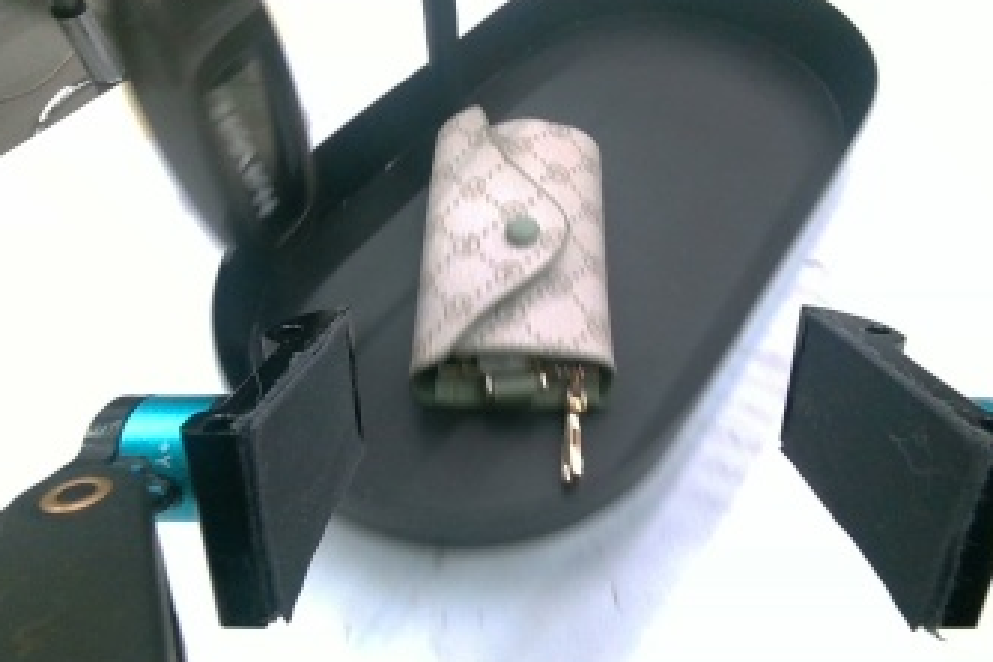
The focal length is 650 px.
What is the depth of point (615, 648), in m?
0.163
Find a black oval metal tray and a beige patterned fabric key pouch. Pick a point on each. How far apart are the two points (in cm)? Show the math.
Black oval metal tray: at (711, 79), depth ≈ 29.0 cm
Beige patterned fabric key pouch: at (514, 326), depth ≈ 18.2 cm
Offset across the image ≈ 14.5 cm
Depth offset = 29.0 − 18.2 = 10.8 cm
Straight-line distance = √(offset across the image² + depth offset²) = √(14.5² + 10.8²) = 18.1 cm
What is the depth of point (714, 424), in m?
0.206
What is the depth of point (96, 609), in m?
0.052
